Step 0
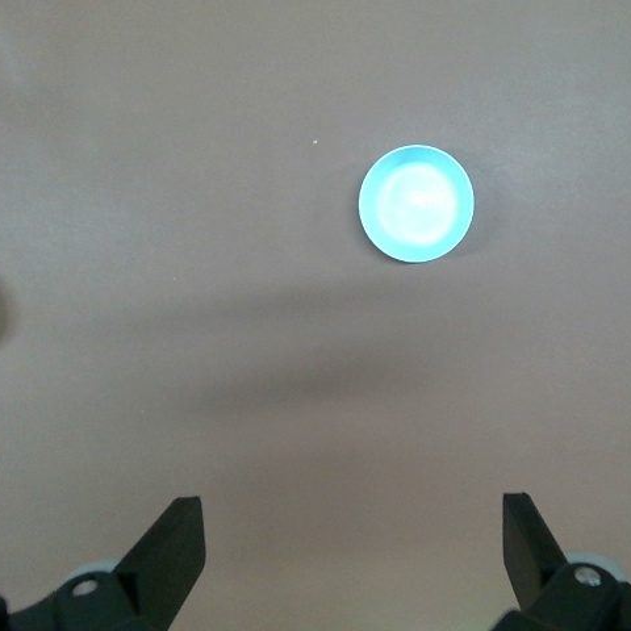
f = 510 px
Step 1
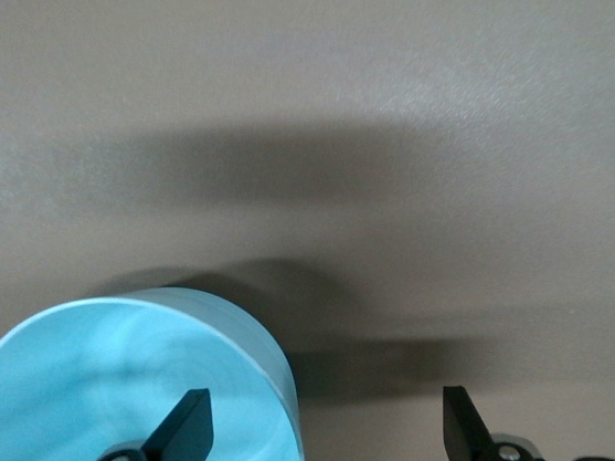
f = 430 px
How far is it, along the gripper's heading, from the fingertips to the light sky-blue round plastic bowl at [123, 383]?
27 mm
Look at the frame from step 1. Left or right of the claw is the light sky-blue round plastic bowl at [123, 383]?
Left
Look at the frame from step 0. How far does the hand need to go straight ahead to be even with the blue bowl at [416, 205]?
424 mm
